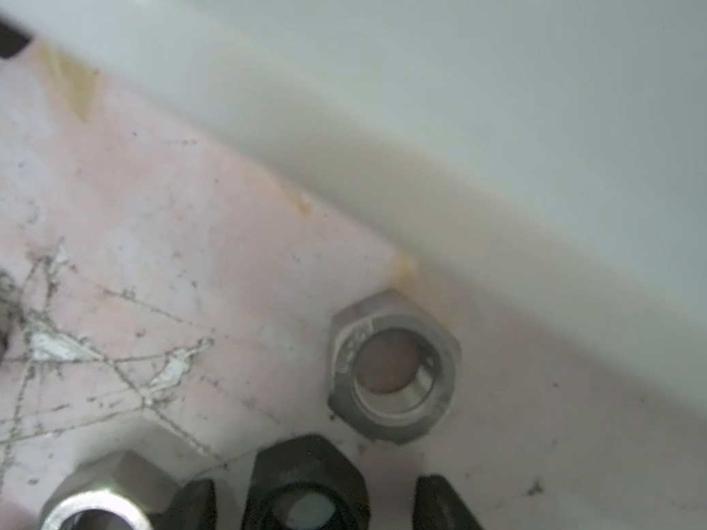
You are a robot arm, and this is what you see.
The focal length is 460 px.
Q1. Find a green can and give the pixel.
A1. Can't see any green can.

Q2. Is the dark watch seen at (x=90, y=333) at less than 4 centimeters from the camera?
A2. No dark watch in view.

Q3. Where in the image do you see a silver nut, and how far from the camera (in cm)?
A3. (x=93, y=528), 9.1 centimeters

